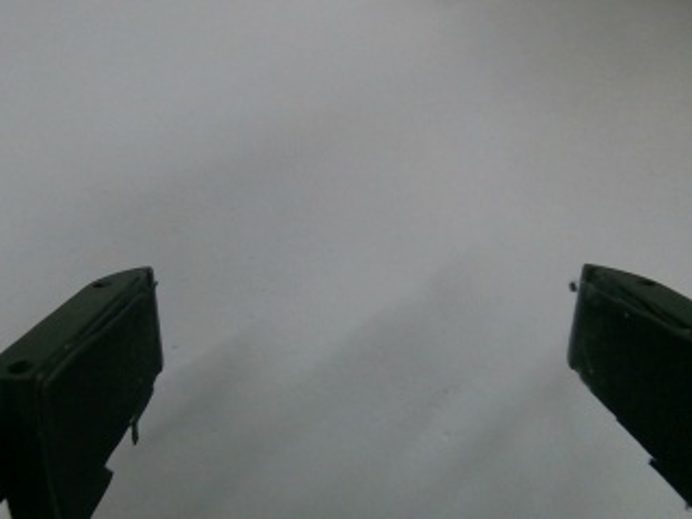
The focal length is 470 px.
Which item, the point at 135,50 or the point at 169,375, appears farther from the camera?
the point at 135,50

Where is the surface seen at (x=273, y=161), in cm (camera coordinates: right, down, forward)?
(-2.4, -3.3, 15.6)

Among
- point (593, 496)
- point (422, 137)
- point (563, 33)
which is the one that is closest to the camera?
point (593, 496)

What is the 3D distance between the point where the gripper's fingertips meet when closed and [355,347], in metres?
0.021

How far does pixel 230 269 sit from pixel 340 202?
0.136 feet

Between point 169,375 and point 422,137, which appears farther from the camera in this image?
point 422,137

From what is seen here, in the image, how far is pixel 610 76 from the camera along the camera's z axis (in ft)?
0.640

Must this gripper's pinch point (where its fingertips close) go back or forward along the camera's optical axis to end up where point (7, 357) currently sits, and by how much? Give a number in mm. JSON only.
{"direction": "back", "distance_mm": 55}

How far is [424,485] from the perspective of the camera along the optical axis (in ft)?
0.367

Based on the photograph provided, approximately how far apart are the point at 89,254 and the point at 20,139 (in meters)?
0.055

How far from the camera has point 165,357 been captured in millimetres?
120

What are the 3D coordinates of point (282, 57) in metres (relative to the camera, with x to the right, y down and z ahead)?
(-0.025, -0.079, 0.183)

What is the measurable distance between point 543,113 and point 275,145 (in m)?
0.101

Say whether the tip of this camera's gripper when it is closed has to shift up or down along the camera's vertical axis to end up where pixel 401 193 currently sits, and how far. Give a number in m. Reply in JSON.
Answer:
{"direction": "up", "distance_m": 0.029}

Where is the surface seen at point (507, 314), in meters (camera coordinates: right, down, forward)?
(0.045, 0.016, 0.136)

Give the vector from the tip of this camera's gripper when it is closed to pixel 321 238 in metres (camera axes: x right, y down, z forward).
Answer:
(-0.010, -0.014, 0.029)

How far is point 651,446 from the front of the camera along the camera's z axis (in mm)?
77

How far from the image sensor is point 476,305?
13.7 cm

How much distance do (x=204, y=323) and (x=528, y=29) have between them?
18.4 cm

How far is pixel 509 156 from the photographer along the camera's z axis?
0.548ft

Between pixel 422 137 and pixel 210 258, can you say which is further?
pixel 422 137

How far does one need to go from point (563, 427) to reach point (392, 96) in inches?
4.86

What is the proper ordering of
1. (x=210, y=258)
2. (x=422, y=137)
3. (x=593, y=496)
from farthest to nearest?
1. (x=422, y=137)
2. (x=210, y=258)
3. (x=593, y=496)

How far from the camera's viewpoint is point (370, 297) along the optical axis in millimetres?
135

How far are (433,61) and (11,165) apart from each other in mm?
158

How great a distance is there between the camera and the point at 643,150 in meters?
0.175

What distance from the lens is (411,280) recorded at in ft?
0.455
